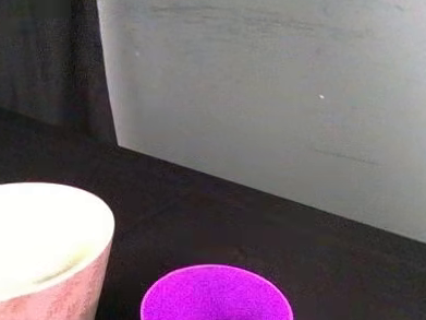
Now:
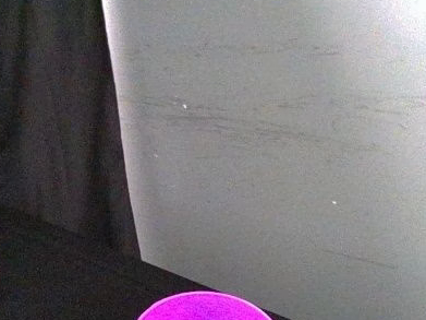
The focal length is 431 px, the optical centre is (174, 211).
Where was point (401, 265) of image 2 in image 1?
[384, 160]
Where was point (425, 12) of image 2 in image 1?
out of view
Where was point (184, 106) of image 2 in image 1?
out of view
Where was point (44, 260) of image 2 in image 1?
[18, 146]
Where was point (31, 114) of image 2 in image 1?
[0, 0]
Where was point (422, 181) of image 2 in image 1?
[413, 68]
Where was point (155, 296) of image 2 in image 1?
[134, 174]
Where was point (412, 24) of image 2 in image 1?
out of view
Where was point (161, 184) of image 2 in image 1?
[143, 85]
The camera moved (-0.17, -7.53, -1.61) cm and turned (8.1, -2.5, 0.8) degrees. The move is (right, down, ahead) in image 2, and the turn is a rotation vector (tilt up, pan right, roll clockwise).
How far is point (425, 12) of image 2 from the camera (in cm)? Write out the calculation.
Match in image 1: out of view, so can't triangulate
Depth ≈ 55.7 cm
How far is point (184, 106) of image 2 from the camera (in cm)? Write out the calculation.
Match in image 1: out of view, so can't triangulate
Depth ≈ 86.3 cm
